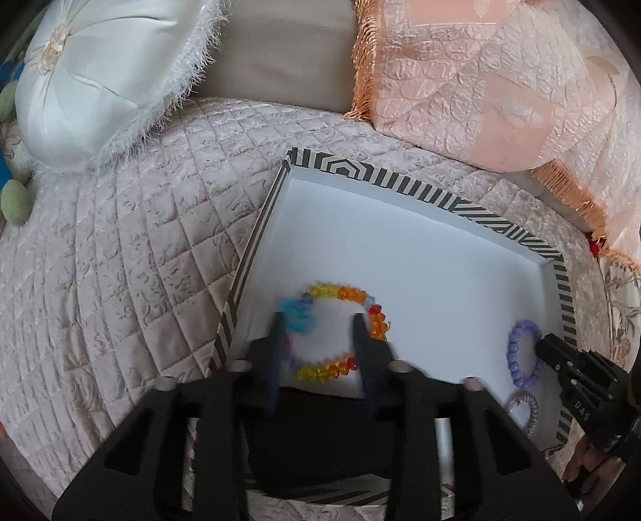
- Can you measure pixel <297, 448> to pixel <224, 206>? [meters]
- 0.183 meters.
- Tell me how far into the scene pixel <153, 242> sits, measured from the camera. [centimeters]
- 16.9 centimeters.
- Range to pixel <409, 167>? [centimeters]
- 24.4 centimeters.
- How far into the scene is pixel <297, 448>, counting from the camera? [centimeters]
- 9.6 centimeters.
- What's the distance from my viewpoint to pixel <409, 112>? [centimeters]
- 24.7 centimeters.
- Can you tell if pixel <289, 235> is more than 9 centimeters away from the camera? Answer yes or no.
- Yes.
